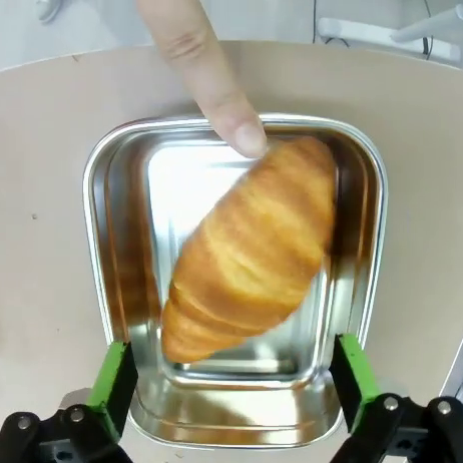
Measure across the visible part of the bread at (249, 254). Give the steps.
Physical span ≈ 5.3 cm
Opposite edges: (206, 216), (301, 300)
Span in pixels = √((301 − 206)² + (300 − 216)²) = 127 px
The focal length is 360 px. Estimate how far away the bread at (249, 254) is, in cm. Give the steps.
Distance = focal length × physical span / span in pixels = 360 × 5.3 / 127 = 15.0 cm
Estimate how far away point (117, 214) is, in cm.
17.4
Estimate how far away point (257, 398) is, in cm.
22.7
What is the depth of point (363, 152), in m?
0.134
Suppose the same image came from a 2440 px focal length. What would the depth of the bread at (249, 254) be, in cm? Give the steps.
Distance = focal length × physical span / span in pixels = 2440 × 5.3 / 127 = 101.8 cm
